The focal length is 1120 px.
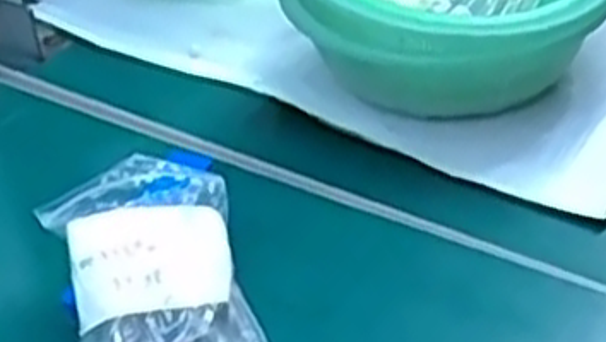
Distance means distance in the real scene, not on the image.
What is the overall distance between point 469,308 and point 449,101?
5.32 inches

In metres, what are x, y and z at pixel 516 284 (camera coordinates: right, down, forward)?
(0.098, 0.053, 0.510)

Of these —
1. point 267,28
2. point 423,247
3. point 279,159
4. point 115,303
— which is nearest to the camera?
point 115,303

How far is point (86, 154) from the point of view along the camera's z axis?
0.62m

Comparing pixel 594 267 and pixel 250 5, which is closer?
pixel 594 267

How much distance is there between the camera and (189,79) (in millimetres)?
672

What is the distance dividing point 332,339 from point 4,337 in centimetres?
14.3

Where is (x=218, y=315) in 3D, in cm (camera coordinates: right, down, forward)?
(-3.7, 6.3, 49.3)

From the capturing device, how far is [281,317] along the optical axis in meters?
0.50

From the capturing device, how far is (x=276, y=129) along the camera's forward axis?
2.042 ft

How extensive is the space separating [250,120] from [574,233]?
0.647 ft

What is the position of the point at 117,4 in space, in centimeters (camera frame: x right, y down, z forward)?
(-11.9, -10.8, 72.9)

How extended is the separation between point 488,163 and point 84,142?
223mm

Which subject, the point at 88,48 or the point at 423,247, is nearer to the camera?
the point at 423,247

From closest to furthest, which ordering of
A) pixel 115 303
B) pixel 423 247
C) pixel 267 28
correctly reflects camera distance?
pixel 115 303 < pixel 423 247 < pixel 267 28

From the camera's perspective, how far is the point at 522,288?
1.664 ft

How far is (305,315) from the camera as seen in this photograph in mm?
504

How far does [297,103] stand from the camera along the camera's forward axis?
633 millimetres

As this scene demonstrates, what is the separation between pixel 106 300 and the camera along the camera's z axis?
481mm

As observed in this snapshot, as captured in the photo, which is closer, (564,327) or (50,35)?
(564,327)

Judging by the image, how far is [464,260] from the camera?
0.53 m

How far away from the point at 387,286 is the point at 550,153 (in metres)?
0.12

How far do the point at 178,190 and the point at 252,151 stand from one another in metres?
0.10
